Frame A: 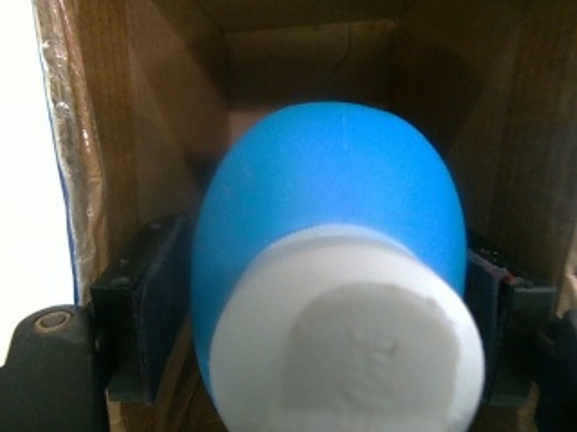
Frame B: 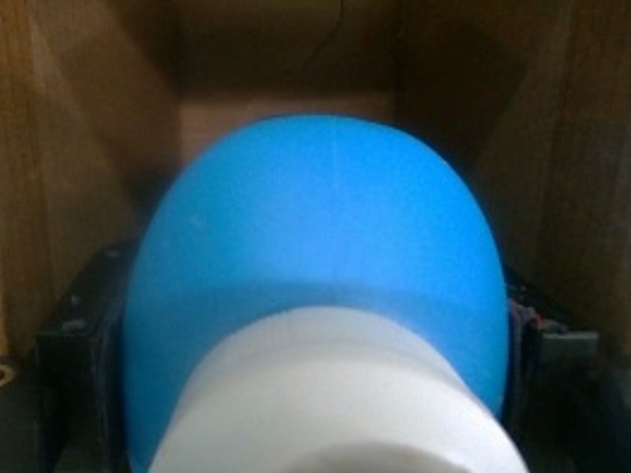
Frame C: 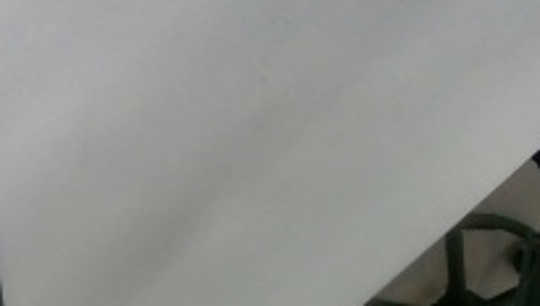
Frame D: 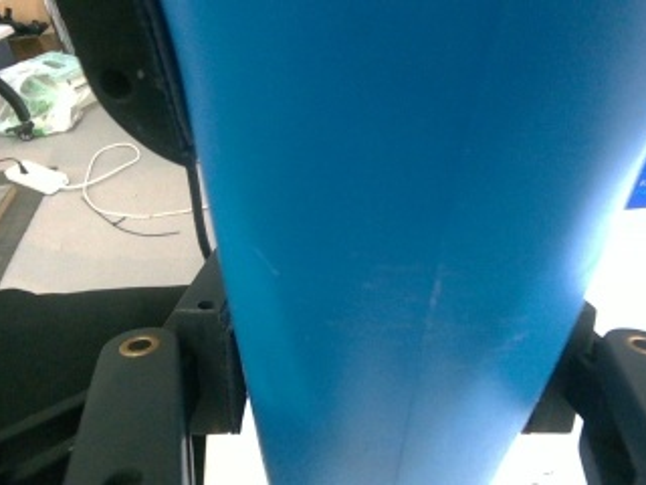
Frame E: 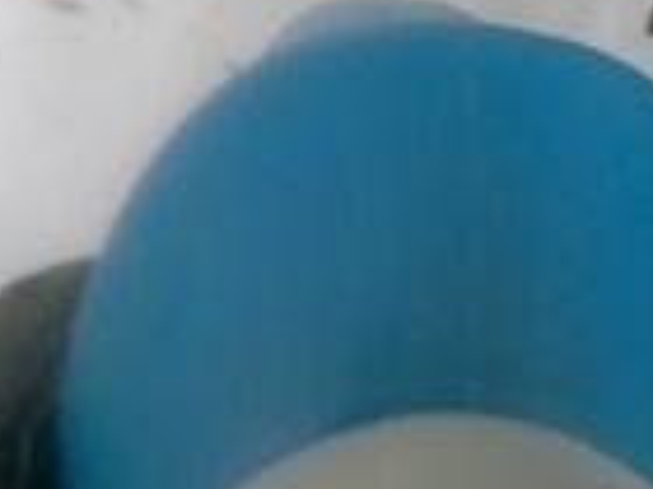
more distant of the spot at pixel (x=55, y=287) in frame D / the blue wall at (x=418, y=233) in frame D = spot at pixel (x=55, y=287) in frame D
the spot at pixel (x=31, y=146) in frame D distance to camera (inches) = 88.3
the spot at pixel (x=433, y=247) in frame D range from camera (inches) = 1.8
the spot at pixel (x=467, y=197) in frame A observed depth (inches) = 3.9
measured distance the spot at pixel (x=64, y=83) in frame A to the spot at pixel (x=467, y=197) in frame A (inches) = 3.6
